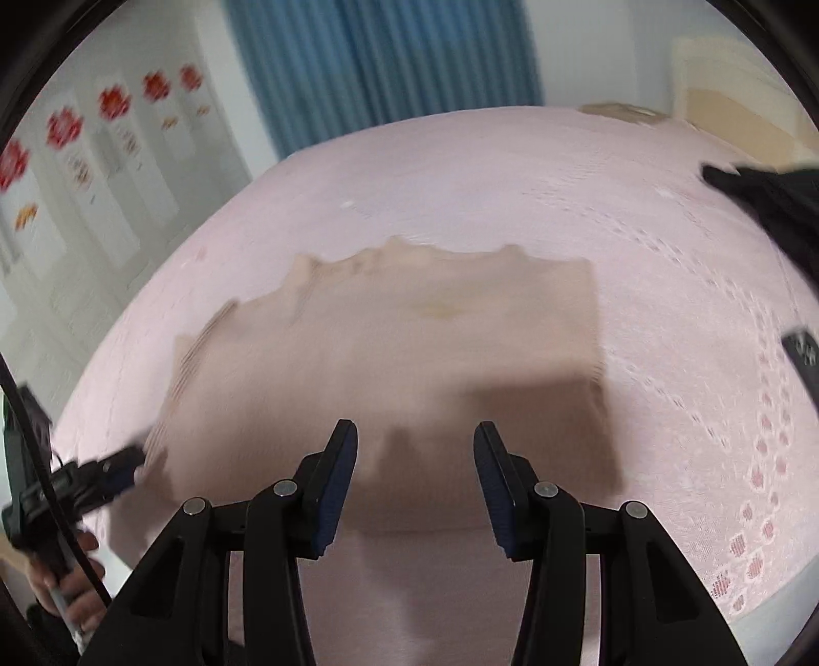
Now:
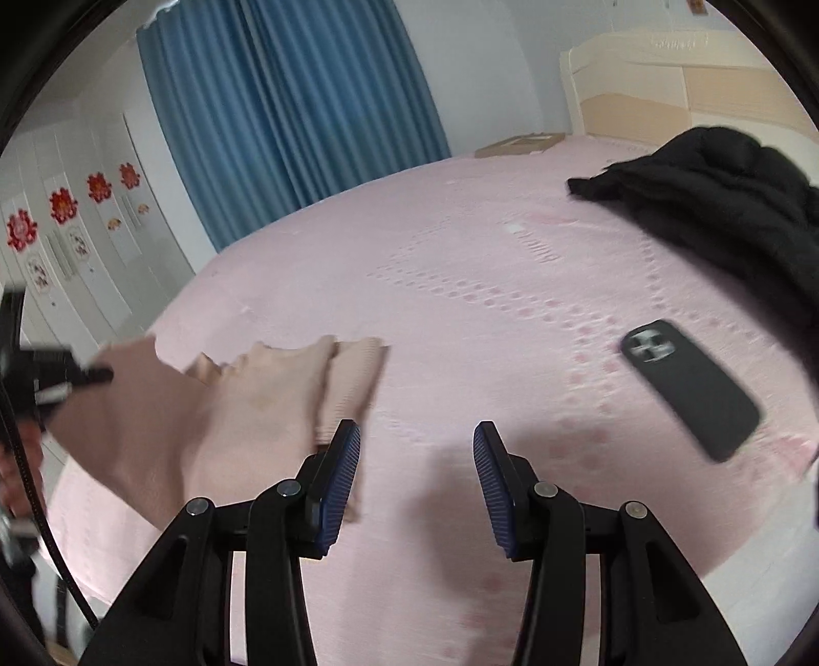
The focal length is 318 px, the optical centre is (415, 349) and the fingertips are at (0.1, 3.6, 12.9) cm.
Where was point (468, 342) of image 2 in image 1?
[674, 295]
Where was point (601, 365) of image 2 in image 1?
[775, 354]
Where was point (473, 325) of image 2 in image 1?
[670, 279]
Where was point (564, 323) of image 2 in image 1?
[743, 304]
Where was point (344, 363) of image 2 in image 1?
[563, 283]
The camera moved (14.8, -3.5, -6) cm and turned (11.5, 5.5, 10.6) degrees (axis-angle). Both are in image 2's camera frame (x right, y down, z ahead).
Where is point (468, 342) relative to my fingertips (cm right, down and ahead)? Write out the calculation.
Match in image 1: (674, 295)
Lens distortion: too large to triangulate
Estimated depth: about 29.4 cm
Right of the camera = (x - centre x) * depth / focal length = (468 - 415) * 29.4 / 318 = 4.9 cm
Down from the camera = (y - centre y) * depth / focal length = (342 - 349) * 29.4 / 318 = -0.6 cm
From the fingertips = (right, down, depth) - fingertips = (4.9, -0.6, 29.4) - (0.1, 3.6, 12.9) = (4.8, -4.2, 16.5) cm
Between the fingers? no
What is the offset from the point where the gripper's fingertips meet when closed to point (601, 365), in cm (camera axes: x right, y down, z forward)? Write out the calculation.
Match in image 1: (775, 354)
Lens distortion: too large to triangulate
Estimated depth: about 22.3 cm
Right of the camera: about 14.9 cm
Down from the camera: about 1.3 cm
From the fingertips = (right, down, depth) - fingertips = (14.9, 1.3, 22.3) - (0.1, 3.6, 12.9) = (14.8, -2.3, 9.4) cm
Between the fingers? no
